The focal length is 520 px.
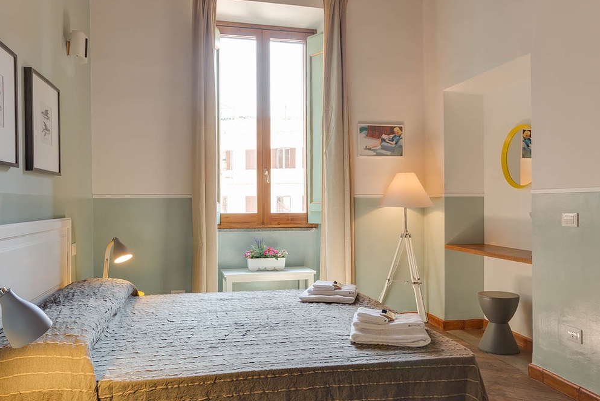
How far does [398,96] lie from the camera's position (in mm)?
4934

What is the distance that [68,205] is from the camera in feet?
12.0

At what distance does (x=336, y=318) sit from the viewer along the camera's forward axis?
110 inches

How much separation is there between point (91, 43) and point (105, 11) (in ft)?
0.97

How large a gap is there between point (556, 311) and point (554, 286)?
0.16 metres

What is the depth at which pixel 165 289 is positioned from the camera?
4587 millimetres

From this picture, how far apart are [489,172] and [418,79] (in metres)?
1.14

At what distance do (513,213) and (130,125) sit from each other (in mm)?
3275

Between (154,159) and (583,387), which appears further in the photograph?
(154,159)

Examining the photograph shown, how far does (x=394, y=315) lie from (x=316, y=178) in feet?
8.58

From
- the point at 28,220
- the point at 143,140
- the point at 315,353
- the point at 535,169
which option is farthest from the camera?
the point at 143,140

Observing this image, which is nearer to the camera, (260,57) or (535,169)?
(535,169)

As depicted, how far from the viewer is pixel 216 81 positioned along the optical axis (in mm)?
4785

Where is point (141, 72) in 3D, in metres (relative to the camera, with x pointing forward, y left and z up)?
(4.54, 1.31, 1.07)

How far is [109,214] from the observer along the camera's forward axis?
4.50 m

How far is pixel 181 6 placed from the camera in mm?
4611

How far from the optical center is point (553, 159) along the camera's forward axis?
10.5ft

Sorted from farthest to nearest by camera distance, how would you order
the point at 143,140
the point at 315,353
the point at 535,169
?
the point at 143,140 → the point at 535,169 → the point at 315,353

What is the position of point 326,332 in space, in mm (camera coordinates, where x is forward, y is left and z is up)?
(2515, -135, -632)

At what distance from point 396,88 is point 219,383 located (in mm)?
3643

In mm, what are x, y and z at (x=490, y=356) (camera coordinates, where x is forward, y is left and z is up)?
(3843, -1438, -1176)

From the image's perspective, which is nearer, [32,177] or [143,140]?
[32,177]

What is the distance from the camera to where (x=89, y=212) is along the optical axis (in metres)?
4.31
